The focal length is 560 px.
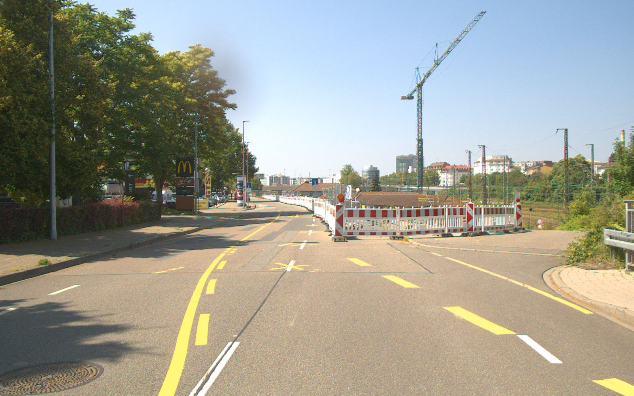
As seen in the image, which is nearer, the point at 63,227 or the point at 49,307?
the point at 49,307

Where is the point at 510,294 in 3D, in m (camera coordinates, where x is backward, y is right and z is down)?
(-8.29, 2.89, 1.38)

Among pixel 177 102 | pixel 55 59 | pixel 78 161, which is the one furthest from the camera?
pixel 177 102

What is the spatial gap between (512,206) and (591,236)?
12.8 m

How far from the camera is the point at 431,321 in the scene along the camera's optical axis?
265 inches

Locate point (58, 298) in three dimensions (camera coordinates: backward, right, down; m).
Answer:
(-8.75, -4.04, 1.49)

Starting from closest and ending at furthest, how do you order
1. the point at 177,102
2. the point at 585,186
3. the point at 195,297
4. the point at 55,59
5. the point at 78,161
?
the point at 195,297
the point at 55,59
the point at 78,161
the point at 177,102
the point at 585,186

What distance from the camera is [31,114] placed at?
1711cm

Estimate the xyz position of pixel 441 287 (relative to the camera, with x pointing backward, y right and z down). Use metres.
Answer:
(-9.04, 2.03, 1.39)

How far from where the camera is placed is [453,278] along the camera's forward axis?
394 inches

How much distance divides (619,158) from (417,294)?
86.9 ft

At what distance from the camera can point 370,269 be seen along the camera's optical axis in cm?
1144

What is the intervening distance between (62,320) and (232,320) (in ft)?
7.27

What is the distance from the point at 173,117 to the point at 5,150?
2366 cm

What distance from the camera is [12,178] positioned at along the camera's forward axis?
17.3 metres

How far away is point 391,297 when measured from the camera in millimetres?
8145

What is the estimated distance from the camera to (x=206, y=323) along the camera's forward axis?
6.59 metres

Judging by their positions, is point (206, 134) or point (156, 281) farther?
point (206, 134)

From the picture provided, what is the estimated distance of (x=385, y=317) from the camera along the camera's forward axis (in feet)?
22.9

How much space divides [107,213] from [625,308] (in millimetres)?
20974

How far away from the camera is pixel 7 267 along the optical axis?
11842 mm

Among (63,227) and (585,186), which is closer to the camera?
(63,227)

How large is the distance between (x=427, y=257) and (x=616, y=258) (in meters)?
4.15
